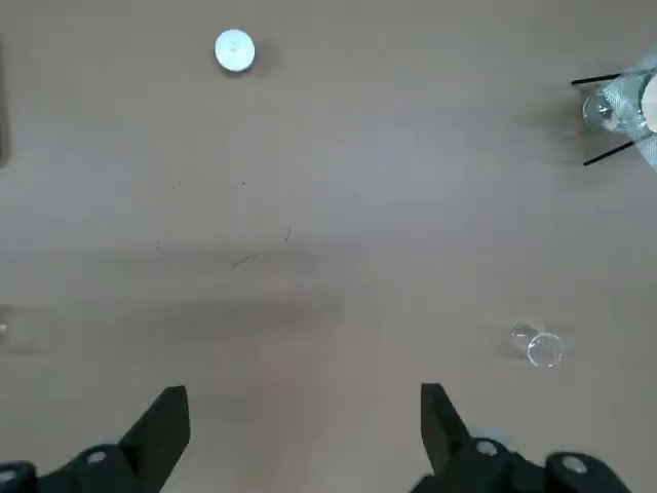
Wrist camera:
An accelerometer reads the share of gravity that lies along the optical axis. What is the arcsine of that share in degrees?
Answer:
84°
